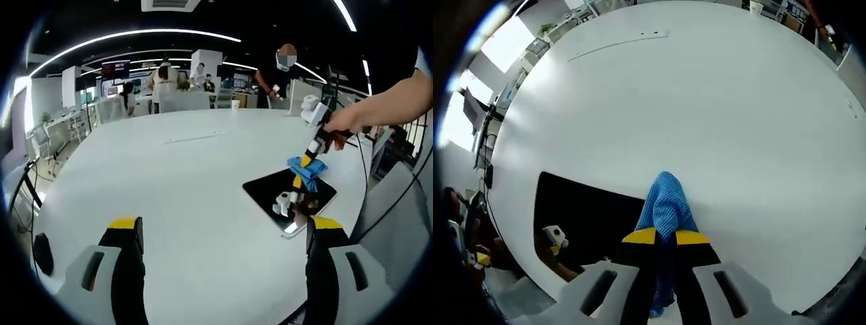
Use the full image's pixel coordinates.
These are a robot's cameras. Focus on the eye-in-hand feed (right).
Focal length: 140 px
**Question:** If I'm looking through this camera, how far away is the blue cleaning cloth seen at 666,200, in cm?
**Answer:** 10.5

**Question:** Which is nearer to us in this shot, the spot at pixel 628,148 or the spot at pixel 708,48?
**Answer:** spot at pixel 628,148

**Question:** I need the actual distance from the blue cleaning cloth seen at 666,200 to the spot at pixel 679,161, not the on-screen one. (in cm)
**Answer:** 5.0

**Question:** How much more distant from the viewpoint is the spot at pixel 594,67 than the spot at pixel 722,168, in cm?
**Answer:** 8.7

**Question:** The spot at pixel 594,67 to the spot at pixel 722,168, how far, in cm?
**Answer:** 29.3

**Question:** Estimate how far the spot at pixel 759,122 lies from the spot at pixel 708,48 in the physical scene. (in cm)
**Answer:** 17.4

